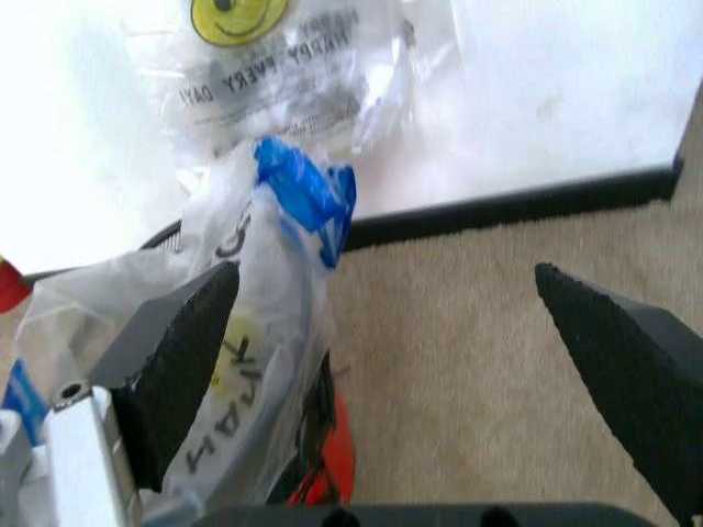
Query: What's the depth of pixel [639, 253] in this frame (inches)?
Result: 19.8in
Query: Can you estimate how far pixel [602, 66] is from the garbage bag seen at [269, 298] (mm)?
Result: 458mm
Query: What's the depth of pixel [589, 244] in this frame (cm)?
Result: 53.2cm
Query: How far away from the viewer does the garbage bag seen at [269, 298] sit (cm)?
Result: 26.8cm
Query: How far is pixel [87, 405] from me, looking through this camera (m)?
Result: 0.062m
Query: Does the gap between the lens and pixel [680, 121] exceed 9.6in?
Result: Yes
